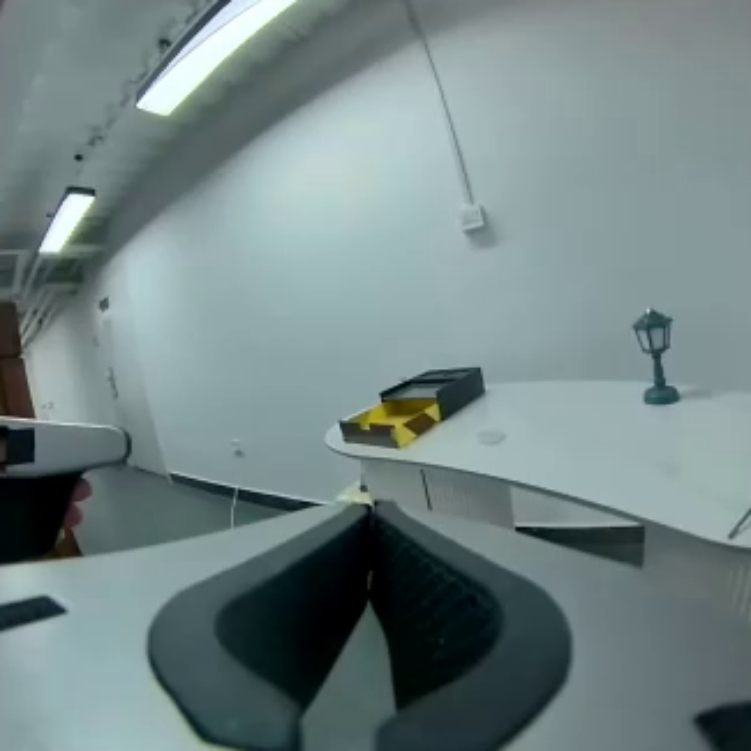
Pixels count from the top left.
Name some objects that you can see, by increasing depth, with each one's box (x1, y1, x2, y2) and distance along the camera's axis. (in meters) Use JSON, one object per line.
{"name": "dark green lantern", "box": [633, 310, 679, 404], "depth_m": 0.583}
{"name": "cardboard box", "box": [340, 400, 441, 448], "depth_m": 0.955}
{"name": "yellow and black box", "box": [340, 367, 485, 448], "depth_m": 0.963}
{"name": "ceiling light", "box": [39, 187, 95, 254], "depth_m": 1.896}

